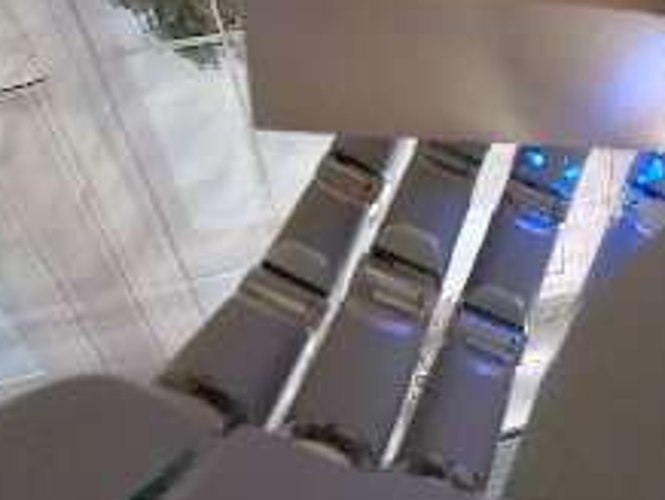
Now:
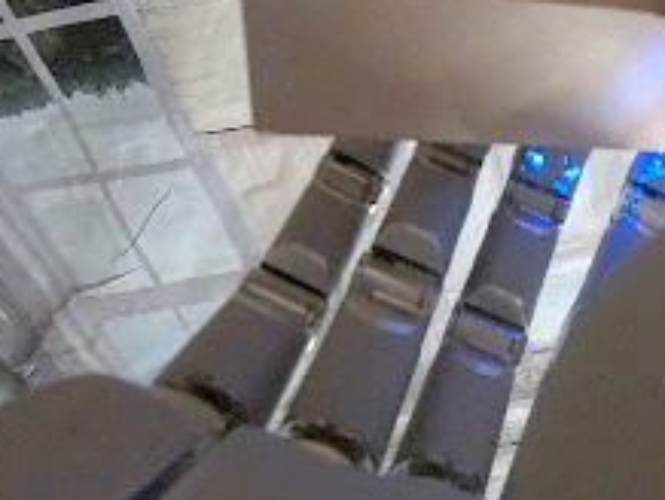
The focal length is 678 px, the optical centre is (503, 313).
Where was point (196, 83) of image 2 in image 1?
out of view
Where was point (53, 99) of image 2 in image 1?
out of view
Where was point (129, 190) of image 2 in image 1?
out of view
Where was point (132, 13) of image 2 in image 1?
out of view
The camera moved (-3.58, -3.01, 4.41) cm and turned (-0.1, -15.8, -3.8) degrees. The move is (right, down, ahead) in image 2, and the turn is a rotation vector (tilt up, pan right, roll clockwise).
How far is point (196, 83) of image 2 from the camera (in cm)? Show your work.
Same point in image 1: out of view, so can't triangulate
Estimated depth ≈ 55.2 cm
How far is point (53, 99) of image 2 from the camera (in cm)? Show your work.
Same point in image 1: out of view, so can't triangulate
Estimated depth ≈ 56.4 cm
